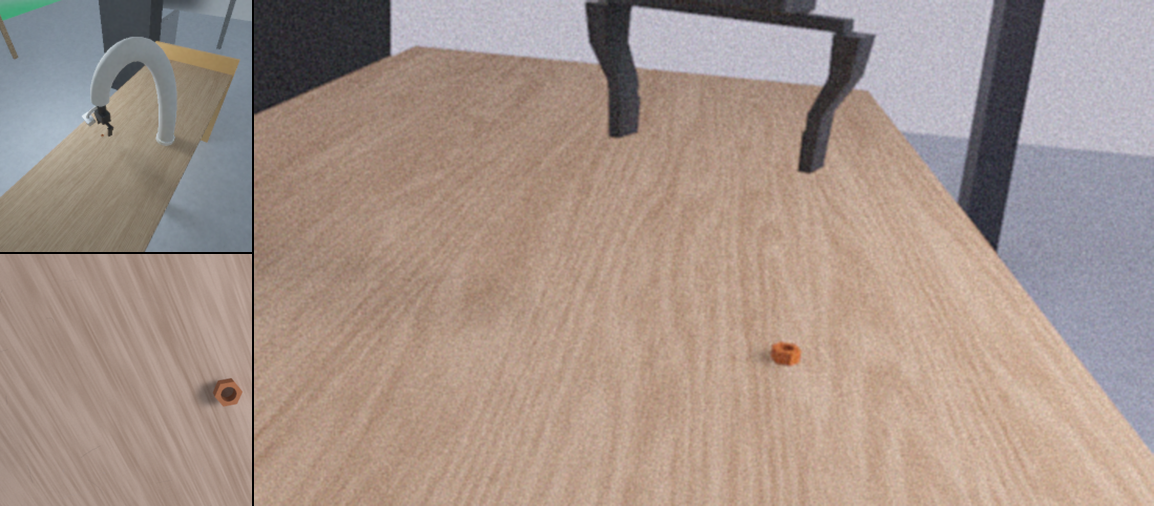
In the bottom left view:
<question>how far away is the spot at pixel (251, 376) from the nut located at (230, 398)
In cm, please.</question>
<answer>They're about 1.6cm apart.</answer>
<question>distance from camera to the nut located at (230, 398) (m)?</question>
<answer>Roughly 0.177m from the viewpoint.</answer>
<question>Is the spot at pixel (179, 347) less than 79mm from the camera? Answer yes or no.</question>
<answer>No.</answer>
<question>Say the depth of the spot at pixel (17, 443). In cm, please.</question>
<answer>It's about 19.7cm away.</answer>
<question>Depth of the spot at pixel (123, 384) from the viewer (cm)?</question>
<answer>It's roughly 18.3cm from the lens.</answer>
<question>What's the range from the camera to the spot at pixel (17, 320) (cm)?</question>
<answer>About 17.6cm from the camera.</answer>
